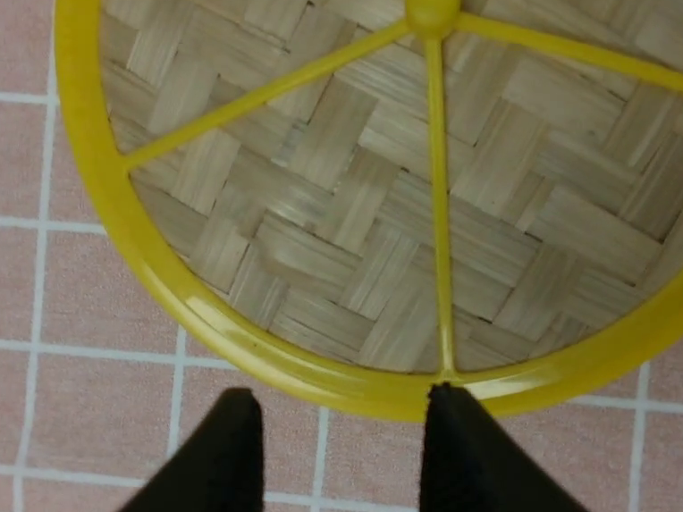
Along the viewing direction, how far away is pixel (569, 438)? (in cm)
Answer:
roughly 25.3 cm
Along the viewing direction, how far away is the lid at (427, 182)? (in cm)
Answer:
roughly 23.2 cm
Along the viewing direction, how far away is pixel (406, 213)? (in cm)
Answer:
roughly 23.3 cm
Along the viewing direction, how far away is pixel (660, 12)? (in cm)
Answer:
roughly 22.9 cm
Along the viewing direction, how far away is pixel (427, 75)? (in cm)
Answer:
roughly 22.6 cm
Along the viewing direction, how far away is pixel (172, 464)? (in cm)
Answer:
roughly 9.2 cm
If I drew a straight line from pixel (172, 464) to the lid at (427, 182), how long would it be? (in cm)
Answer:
roughly 15.3 cm
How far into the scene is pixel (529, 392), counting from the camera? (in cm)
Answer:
roughly 23.5 cm
